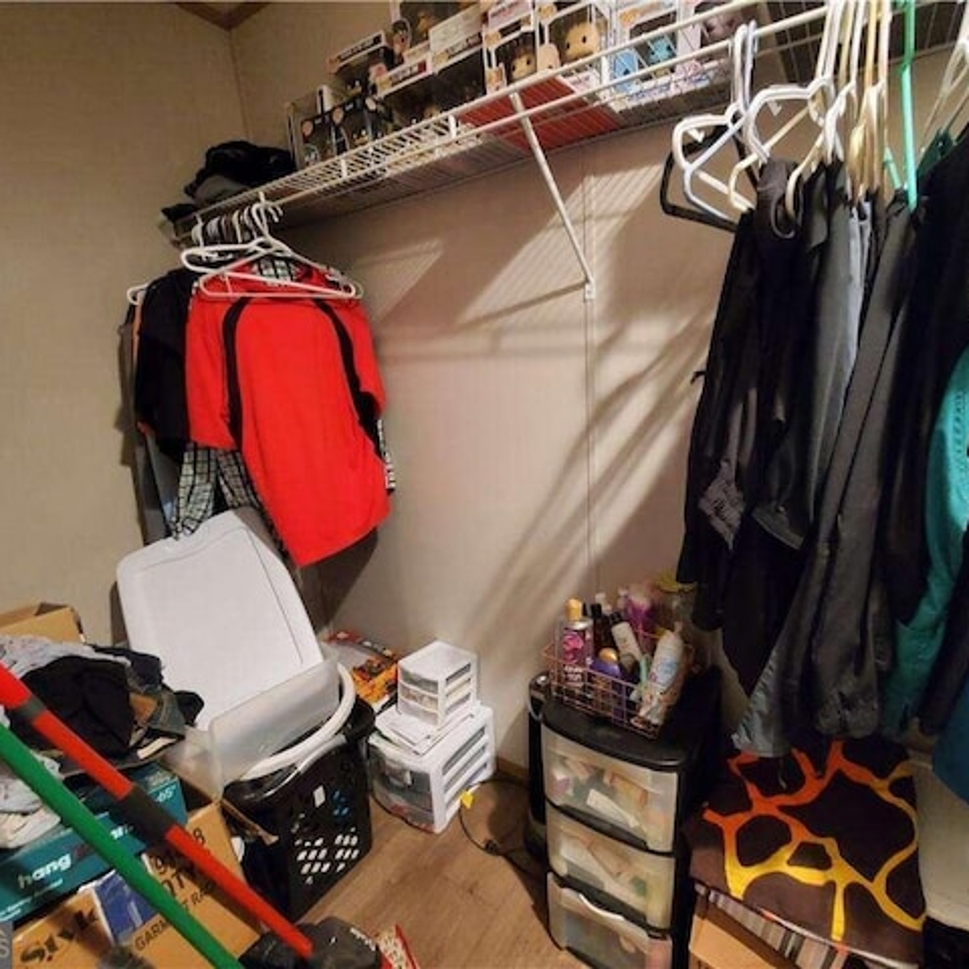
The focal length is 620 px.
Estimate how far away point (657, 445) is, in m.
1.093
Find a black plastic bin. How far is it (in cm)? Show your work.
Location: (309, 820)
Edge pixels: (269, 899), (368, 705)
Apparent span = sqrt((368 - 269)**2 + (899 - 705)**2) = 218 px
True span ~ 39.5 cm
Depth = focal length * true span / apparent span = 620 * 39.5 / 218 = 112.3 cm
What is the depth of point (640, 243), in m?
1.036
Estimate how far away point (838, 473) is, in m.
0.641
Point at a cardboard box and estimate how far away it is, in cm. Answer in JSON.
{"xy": [51, 858], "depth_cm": 81.7}
